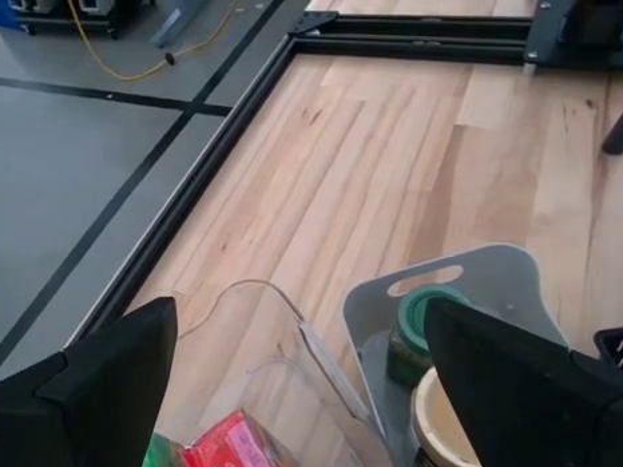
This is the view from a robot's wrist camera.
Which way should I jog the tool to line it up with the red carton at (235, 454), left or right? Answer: Left.
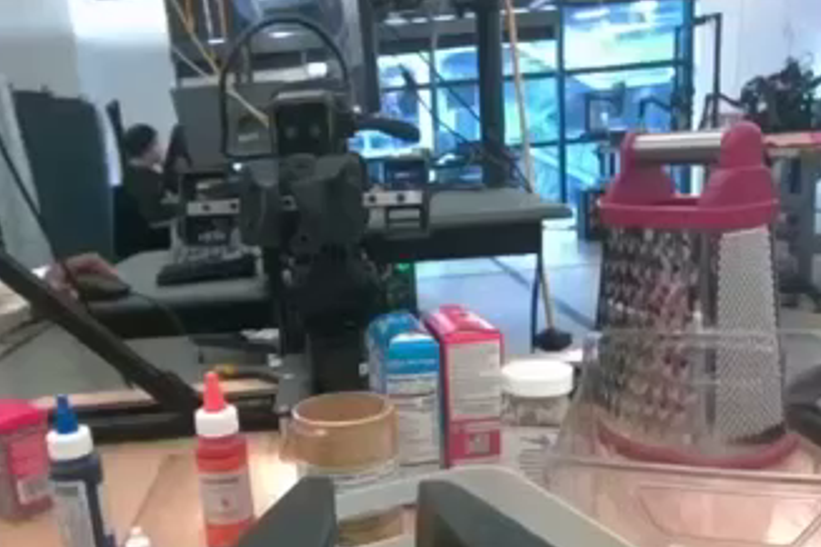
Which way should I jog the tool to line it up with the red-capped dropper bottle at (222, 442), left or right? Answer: Left.
